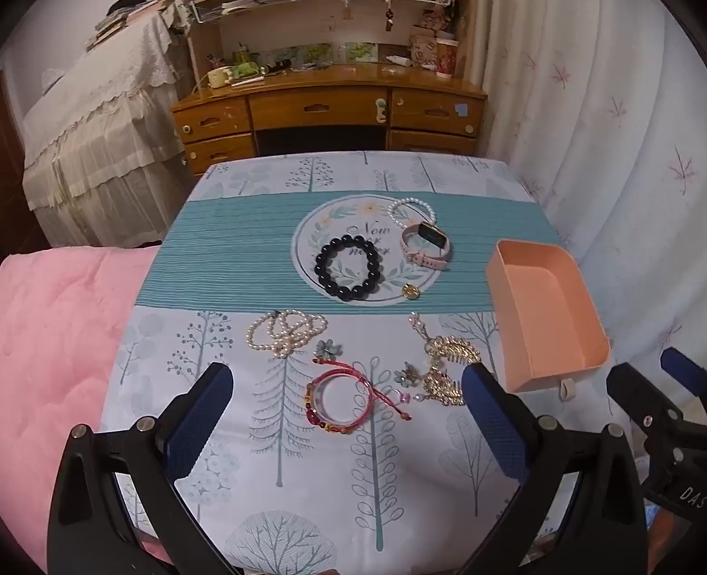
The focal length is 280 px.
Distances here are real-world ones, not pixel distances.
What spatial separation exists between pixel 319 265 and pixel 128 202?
1.26 meters

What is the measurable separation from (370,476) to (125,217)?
1514mm

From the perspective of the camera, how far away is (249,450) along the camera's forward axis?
0.701ft

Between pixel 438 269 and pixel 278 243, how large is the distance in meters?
0.21

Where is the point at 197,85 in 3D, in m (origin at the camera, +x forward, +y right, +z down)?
(0.851, -0.694, -0.902)

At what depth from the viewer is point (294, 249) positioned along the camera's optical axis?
0.36 metres

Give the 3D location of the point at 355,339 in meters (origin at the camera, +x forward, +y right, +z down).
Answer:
(0.283, 0.003, 0.054)

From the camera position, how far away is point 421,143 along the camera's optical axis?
0.90 m

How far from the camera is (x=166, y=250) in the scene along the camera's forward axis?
0.37m

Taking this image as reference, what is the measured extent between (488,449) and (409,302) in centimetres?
18.2

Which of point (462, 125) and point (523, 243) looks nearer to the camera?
point (523, 243)

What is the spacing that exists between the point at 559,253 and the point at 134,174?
1.41 meters

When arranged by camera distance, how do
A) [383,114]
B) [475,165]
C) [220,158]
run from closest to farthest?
[475,165] → [383,114] → [220,158]

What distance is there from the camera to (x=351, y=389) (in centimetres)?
25.2

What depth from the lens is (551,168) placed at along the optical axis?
20.49 inches

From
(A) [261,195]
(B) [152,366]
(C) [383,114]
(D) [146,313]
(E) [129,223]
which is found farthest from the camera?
(E) [129,223]

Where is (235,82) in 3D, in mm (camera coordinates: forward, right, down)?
(810, -467, -811)

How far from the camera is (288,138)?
906 millimetres

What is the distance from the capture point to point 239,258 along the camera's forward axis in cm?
35.2

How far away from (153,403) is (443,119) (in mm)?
1072

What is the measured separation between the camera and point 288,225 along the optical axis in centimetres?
38.9

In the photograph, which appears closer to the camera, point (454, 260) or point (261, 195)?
point (454, 260)
